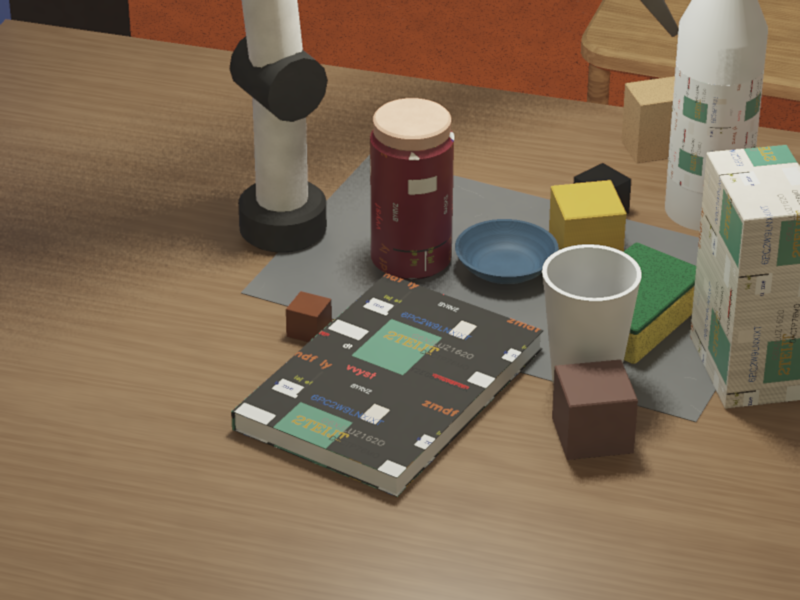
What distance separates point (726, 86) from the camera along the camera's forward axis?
6.621 ft

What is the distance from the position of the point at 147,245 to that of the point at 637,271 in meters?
0.466

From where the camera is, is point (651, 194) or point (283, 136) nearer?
point (283, 136)

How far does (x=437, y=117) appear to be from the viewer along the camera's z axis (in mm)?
1979

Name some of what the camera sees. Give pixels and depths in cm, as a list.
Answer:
- bowl (505,250): 206.9 cm
- cube (587,215): 202.4 cm

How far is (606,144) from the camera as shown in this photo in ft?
7.301

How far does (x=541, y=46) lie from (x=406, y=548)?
226.0 centimetres

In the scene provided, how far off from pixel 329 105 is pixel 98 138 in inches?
8.88

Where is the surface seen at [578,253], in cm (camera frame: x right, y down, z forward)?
(14.3, -3.7, 189.3)

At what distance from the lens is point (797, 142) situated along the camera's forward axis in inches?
87.76

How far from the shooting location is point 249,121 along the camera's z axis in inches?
88.92

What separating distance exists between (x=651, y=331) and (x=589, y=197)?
163 millimetres

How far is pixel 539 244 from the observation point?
6.762 feet

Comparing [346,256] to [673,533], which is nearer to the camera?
[673,533]

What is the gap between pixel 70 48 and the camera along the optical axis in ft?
7.791

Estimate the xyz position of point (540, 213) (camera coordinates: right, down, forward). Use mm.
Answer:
(126, -78, 2126)

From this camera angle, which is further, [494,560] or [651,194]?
[651,194]

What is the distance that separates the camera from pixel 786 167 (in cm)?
184.8
